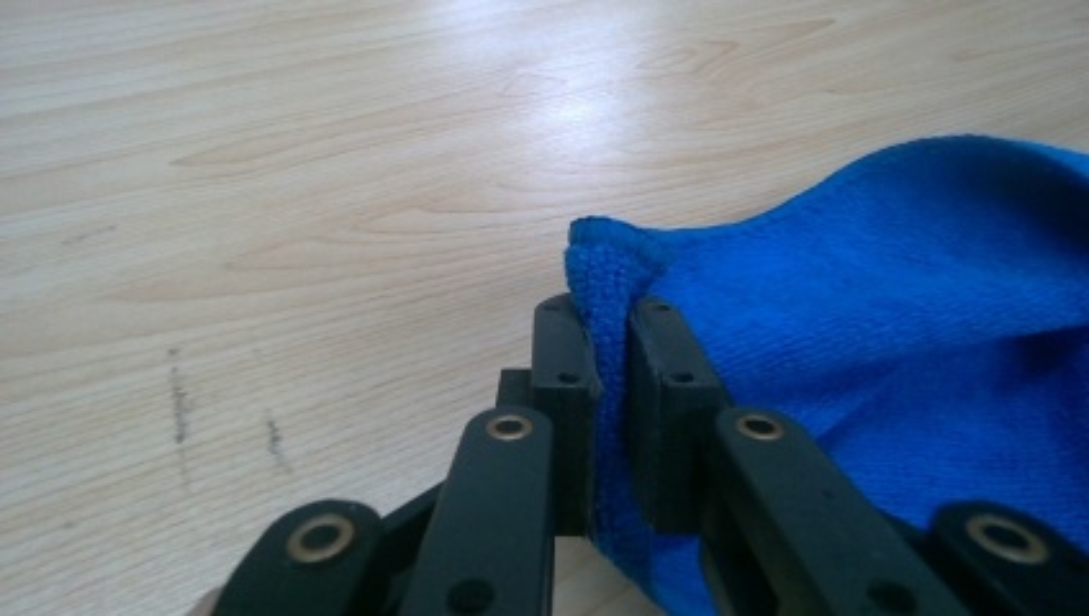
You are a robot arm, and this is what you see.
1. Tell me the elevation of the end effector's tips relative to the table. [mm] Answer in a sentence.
I'd estimate 45 millimetres.
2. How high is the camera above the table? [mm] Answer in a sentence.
It's 141 millimetres up.
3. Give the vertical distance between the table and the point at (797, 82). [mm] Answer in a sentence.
Its height is 0 millimetres.
